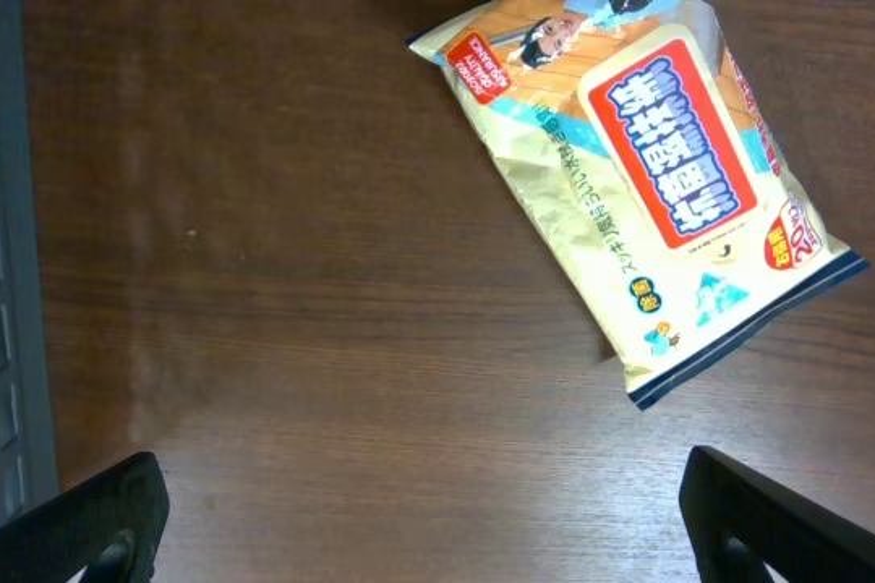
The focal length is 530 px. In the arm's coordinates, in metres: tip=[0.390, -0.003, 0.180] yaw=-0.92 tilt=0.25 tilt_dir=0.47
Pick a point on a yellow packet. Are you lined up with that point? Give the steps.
Yellow packet: pixel (600, 86)
Spot straight below the gripper: (409, 282)
Offset right in the picture ≈ 0.083 m
Offset up in the picture ≈ 0.095 m
Picture right, in the arm's axes = (cos(yaw), sin(yaw)) = (cos(-0.92), sin(-0.92)) = (0.606, -0.796)
Picture up, in the arm's axes = (-sin(yaw), cos(yaw)) = (0.796, 0.606)
Move = offset right × picture right + offset up × picture up = 0.083 × (0.606, -0.796) + 0.095 × (0.796, 0.606) = (0.126, -0.008) m
New position = tip + move = (0.390, -0.003) + (0.126, -0.008) = (0.516, -0.011) m
Distance to move = √(0.126² + (-0.008)²) = 0.126 m
Lined up (within 0.02 m)? 0.126 ≥ 0.02, so no
